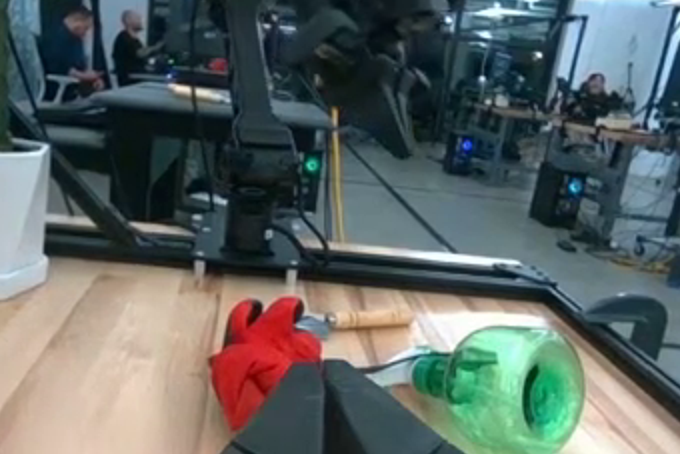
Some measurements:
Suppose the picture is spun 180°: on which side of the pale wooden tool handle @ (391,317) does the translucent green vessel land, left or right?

left

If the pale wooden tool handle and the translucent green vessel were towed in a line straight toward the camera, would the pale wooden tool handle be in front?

no

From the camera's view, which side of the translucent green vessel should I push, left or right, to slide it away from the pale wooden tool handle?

left

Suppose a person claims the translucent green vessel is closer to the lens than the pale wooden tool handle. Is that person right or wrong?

right

